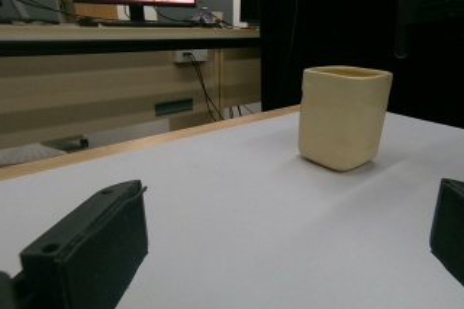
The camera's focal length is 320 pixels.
open gripper how much for the cream square ceramic cup?
94 mm.
Quick one: depth of the cream square ceramic cup?
330 mm.
